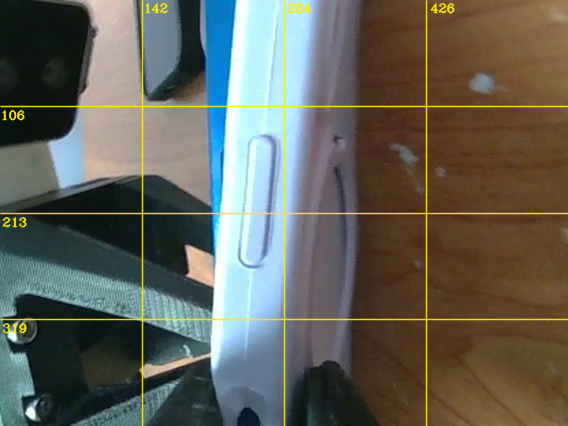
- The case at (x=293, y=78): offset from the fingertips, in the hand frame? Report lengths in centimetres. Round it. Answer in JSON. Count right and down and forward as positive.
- {"right_cm": 0, "down_cm": -5, "forward_cm": 0}
